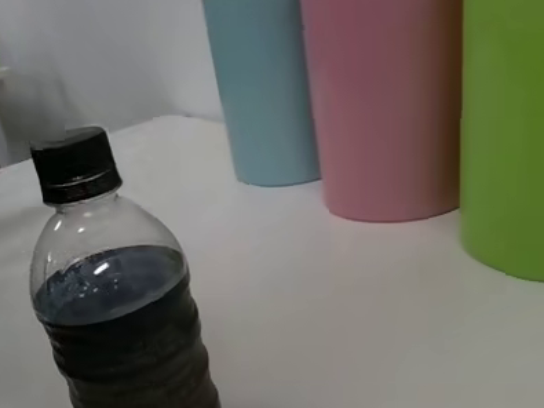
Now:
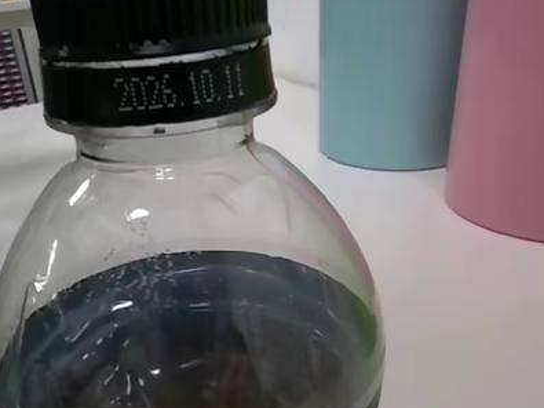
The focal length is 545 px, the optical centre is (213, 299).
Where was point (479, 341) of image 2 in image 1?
[336, 292]
